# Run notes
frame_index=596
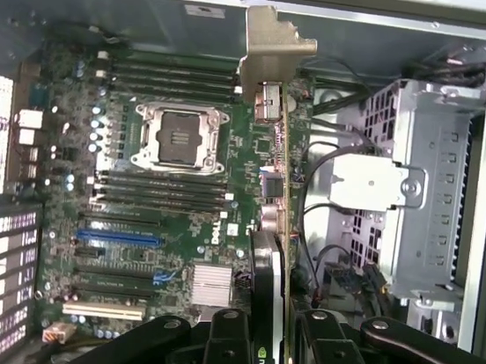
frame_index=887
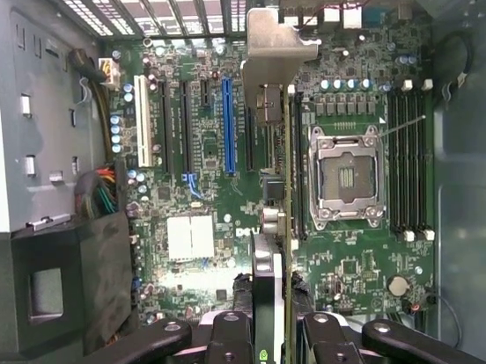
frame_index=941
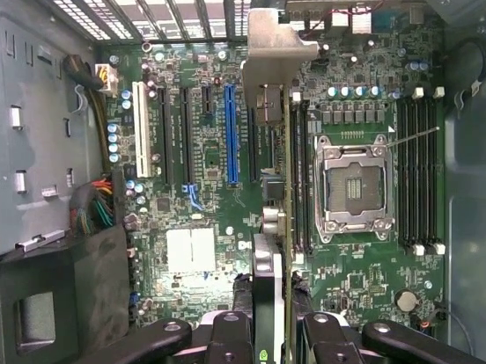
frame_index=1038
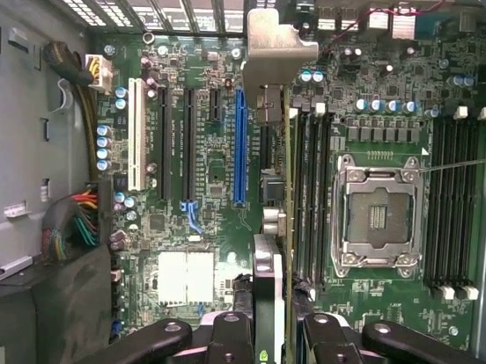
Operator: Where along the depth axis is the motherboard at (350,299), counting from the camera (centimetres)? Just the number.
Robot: 29.4
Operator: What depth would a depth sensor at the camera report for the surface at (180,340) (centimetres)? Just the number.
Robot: 9.3
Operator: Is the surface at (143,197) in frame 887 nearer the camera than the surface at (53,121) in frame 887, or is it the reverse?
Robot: surface at (53,121) in frame 887
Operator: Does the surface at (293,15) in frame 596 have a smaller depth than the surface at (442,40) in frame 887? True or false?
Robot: True.
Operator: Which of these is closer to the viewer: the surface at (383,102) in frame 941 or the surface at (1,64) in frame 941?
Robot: surface at (1,64) in frame 941
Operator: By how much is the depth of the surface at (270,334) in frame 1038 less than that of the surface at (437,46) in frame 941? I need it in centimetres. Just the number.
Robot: 19.6
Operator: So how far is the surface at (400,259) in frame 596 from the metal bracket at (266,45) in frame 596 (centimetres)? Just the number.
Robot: 26.2
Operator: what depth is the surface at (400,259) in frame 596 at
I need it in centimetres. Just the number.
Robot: 31.3
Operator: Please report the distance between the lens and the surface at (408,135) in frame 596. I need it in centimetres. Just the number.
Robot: 31.1
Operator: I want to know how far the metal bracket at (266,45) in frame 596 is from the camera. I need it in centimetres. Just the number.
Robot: 12.4
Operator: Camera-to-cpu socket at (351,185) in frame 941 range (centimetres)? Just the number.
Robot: 33.2
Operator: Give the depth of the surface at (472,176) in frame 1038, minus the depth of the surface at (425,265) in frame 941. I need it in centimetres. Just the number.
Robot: -5.6
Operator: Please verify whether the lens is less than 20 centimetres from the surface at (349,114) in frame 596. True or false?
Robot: False.
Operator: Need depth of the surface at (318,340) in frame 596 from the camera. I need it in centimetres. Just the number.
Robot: 8.9
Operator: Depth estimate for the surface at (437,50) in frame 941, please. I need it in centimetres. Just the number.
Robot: 32.8
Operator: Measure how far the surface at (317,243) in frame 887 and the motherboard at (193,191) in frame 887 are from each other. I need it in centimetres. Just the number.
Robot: 13.6
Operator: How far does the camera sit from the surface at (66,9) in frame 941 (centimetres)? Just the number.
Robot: 25.0
